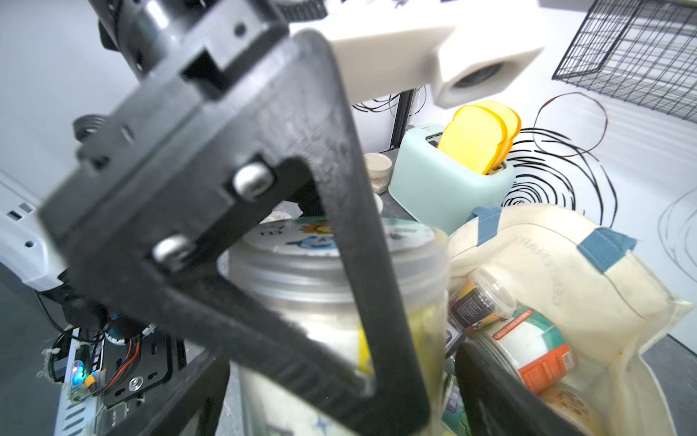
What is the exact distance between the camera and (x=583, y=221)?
28.2cm

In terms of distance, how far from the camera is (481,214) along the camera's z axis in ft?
0.869

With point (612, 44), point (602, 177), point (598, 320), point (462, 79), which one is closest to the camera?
point (462, 79)

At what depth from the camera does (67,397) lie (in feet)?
0.980

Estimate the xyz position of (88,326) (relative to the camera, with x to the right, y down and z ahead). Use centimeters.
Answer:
(-32.2, 13.0, 30.9)

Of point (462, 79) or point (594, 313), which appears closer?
point (462, 79)

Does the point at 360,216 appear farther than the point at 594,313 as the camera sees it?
No

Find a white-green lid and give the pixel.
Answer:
(327, 271)

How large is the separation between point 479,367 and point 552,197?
638 mm

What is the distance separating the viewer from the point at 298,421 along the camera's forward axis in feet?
0.226

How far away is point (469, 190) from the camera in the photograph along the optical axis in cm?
42.6

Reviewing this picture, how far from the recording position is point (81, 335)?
341mm

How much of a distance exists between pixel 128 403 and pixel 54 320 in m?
0.137

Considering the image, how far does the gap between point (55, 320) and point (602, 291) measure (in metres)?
0.642

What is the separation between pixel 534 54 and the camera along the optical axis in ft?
0.283

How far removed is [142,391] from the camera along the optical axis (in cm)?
30.9

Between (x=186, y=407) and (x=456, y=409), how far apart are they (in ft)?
0.897

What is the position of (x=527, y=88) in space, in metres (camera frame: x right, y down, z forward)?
(0.409, -0.262, 0.535)
